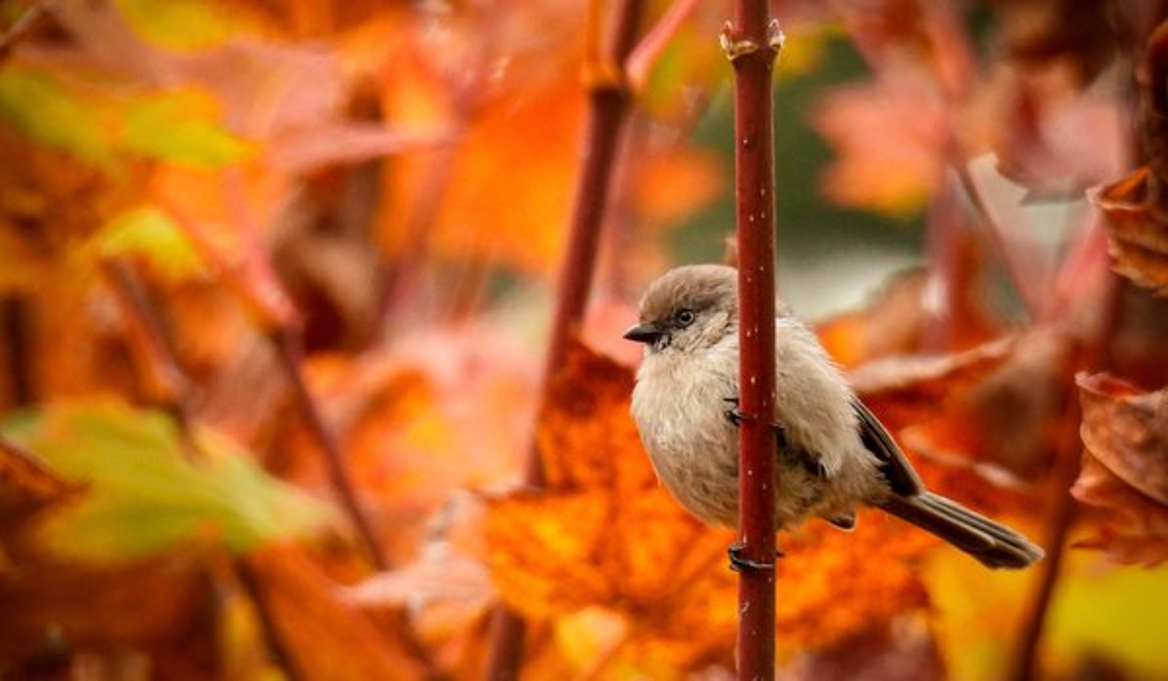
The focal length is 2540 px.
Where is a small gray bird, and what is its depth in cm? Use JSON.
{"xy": [801, 417], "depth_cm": 48.5}
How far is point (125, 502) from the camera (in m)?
0.528
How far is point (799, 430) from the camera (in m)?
0.486
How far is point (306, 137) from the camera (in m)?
0.547
